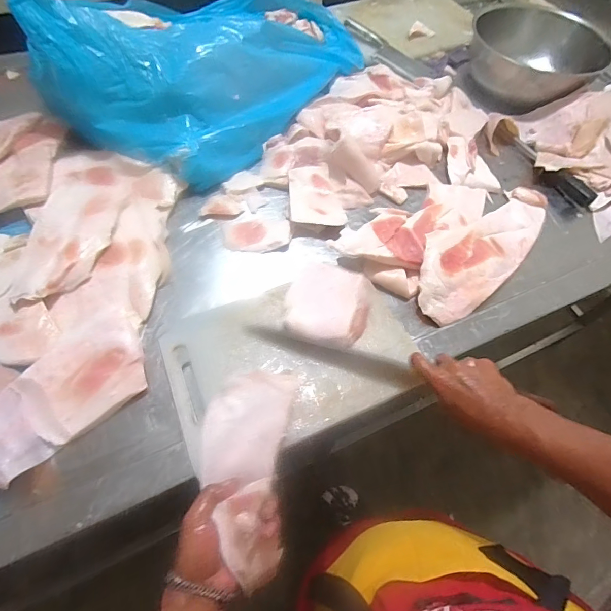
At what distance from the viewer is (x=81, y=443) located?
0.479 meters

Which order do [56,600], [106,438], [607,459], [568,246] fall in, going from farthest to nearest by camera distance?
1. [56,600]
2. [568,246]
3. [106,438]
4. [607,459]

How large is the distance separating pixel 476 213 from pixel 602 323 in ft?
3.945

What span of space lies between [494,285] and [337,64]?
597mm

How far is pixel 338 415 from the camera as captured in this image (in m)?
0.497

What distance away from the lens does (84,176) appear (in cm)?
68.4

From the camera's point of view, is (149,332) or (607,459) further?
(149,332)

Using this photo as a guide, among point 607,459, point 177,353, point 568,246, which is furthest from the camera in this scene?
point 568,246

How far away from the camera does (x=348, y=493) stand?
1.146 metres

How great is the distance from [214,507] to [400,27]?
1.228 meters

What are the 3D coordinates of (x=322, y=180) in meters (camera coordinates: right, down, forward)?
(0.032, -0.237, 0.713)

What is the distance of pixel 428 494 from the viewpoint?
119.2 centimetres

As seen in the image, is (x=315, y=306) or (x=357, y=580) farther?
(x=315, y=306)

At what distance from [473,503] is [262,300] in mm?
1041

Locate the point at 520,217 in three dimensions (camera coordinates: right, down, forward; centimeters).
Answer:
(41.7, -16.9, 72.7)

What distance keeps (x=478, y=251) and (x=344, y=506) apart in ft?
2.818

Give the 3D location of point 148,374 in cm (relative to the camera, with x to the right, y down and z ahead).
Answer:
(-21.8, 9.6, 52.2)

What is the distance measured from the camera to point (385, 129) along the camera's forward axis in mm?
737

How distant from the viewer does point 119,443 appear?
48.4 cm

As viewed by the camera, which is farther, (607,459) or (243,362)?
(243,362)

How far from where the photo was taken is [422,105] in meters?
0.846

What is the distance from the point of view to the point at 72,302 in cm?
55.0

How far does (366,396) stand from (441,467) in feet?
2.923
